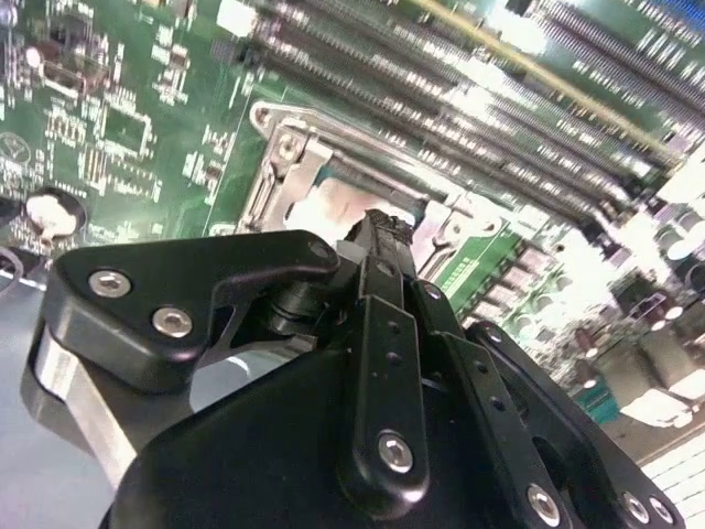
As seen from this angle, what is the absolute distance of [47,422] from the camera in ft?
0.25

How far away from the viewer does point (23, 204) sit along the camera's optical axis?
0.604 feet

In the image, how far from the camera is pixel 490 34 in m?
0.13

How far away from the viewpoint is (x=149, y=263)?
7.8cm

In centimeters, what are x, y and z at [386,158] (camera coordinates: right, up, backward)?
(1.3, 3.7, -15.6)

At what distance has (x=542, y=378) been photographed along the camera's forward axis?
0.11m

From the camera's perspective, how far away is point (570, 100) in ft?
0.46

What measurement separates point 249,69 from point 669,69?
131mm

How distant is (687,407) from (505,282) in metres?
0.09

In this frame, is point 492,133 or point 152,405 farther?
point 492,133

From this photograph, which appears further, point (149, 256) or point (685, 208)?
point (685, 208)

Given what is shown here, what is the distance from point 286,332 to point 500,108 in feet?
0.33

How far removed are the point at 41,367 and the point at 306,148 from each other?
0.10 metres

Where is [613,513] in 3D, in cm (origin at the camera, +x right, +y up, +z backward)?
(4.6, -4.4, -7.5)

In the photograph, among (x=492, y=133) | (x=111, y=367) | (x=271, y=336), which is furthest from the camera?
(x=492, y=133)

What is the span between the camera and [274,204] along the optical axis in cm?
16.7

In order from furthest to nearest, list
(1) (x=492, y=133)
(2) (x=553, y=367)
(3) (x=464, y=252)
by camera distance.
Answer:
(2) (x=553, y=367), (3) (x=464, y=252), (1) (x=492, y=133)

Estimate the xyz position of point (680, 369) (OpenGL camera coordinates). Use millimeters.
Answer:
(135, -44, -177)

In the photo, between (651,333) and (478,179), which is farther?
(651,333)

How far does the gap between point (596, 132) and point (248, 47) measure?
4.57 inches

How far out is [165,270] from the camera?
7.8 centimetres

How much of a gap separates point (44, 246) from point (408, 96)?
174 millimetres

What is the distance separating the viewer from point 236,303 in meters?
0.09
